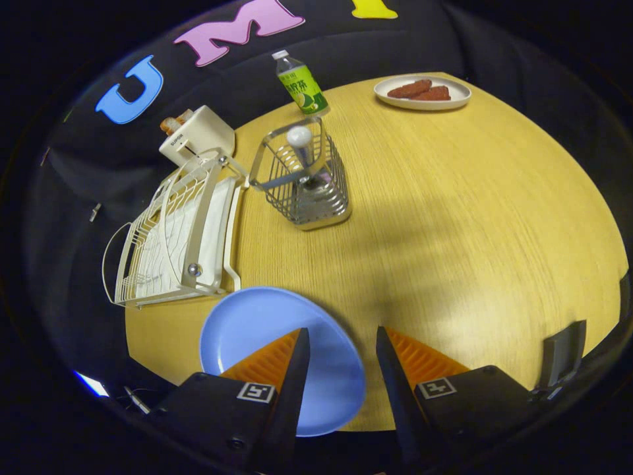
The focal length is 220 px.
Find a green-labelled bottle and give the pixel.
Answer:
(302, 84)

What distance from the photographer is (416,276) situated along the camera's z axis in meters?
0.179

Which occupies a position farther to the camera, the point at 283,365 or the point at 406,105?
the point at 406,105

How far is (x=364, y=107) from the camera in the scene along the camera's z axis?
348 mm

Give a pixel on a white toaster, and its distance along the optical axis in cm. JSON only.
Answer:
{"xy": [197, 134], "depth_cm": 35.2}

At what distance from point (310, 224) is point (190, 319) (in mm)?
256

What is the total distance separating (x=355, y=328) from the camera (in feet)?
0.592

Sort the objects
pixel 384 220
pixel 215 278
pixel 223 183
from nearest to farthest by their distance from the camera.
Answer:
1. pixel 384 220
2. pixel 215 278
3. pixel 223 183

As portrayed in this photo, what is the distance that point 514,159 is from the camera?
0.536ft

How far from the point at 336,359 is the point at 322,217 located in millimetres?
163

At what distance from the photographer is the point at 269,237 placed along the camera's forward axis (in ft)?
0.913

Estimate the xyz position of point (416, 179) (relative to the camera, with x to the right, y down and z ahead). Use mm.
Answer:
(114, -80, 224)

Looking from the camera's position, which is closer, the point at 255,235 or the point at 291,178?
the point at 291,178

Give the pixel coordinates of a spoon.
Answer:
[301, 142]

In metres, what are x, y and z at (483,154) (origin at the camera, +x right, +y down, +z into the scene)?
(0.202, -0.123, 0.189)

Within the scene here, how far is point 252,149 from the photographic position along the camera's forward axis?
435 millimetres

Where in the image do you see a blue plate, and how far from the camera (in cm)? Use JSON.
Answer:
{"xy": [258, 324], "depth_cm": 20.8}

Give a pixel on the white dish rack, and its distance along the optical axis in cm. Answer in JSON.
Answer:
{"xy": [178, 231], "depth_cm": 39.1}

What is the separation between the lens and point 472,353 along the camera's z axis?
0.395 feet

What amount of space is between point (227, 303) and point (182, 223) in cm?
28.7

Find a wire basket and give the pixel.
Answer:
[304,185]

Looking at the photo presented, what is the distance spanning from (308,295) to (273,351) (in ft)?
0.362

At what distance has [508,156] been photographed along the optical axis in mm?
170
